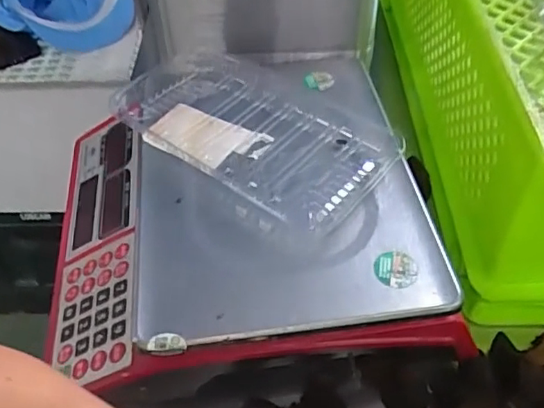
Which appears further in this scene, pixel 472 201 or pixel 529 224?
pixel 472 201

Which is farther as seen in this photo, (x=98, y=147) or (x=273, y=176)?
(x=98, y=147)

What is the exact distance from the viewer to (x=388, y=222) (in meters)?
0.410

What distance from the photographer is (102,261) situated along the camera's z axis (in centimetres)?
44.3

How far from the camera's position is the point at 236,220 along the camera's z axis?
1.349 ft

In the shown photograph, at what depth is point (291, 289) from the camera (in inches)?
14.81

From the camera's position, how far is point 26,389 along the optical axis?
0.265 metres

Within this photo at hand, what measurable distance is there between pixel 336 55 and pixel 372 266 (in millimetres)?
277

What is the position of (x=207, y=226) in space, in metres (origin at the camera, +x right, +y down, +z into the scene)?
(-0.048, 0.017, 0.411)

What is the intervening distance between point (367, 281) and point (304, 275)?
0.043 meters

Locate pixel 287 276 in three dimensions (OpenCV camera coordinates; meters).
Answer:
(0.011, 0.050, 0.385)

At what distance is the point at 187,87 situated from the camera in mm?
506

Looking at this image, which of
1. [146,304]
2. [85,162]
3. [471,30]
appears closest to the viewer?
[146,304]

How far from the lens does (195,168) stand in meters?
0.436

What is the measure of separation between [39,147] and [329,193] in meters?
0.582

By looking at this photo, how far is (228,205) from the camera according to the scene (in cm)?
41.7

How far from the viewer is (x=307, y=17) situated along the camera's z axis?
525 millimetres

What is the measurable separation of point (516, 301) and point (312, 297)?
0.612 feet

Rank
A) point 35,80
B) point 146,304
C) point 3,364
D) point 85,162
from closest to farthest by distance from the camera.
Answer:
point 3,364 < point 146,304 < point 85,162 < point 35,80

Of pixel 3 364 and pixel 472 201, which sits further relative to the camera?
pixel 472 201

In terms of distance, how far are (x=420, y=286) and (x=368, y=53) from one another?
0.294 meters

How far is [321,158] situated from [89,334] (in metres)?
0.222

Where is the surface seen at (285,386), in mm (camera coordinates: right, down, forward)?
(11, 150, 455)
